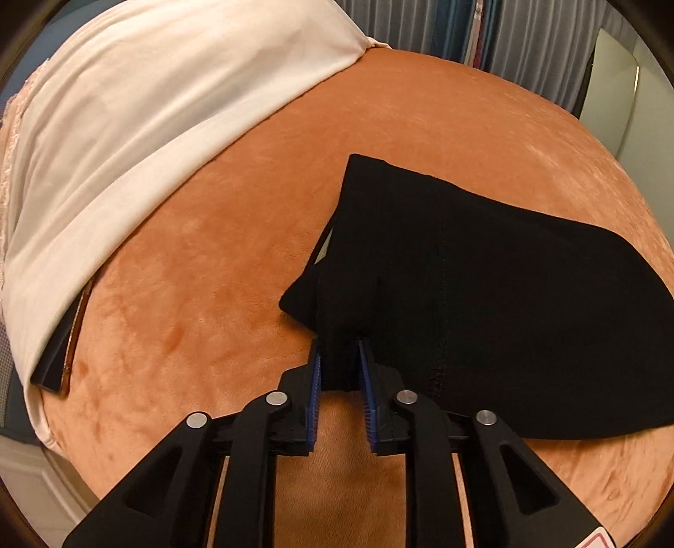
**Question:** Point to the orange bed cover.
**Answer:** [211, 274]

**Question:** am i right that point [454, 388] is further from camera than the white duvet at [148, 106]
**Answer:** No

